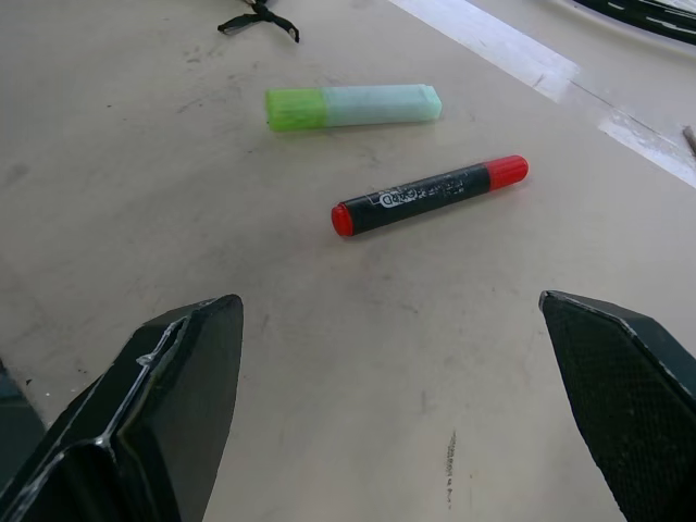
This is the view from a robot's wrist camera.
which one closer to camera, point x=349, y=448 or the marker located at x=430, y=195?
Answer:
point x=349, y=448
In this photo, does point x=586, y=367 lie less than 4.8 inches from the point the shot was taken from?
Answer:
yep
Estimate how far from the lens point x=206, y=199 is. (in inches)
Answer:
about 8.1 inches
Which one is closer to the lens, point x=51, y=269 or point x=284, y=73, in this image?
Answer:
point x=51, y=269
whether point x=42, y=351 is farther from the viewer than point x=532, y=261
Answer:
nope
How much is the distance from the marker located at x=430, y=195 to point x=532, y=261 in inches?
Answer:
about 2.3 inches
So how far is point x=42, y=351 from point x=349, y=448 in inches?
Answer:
about 4.8 inches
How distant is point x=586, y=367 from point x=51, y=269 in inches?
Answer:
about 7.7 inches
